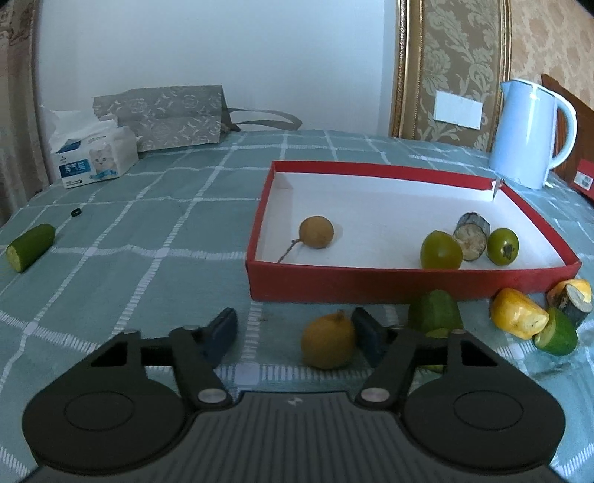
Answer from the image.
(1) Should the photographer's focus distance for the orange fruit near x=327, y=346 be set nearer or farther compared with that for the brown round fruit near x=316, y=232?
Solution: nearer
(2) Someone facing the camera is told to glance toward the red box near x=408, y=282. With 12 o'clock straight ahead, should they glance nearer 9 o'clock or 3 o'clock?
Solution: 9 o'clock
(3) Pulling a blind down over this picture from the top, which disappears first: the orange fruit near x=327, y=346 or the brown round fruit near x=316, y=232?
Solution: the brown round fruit
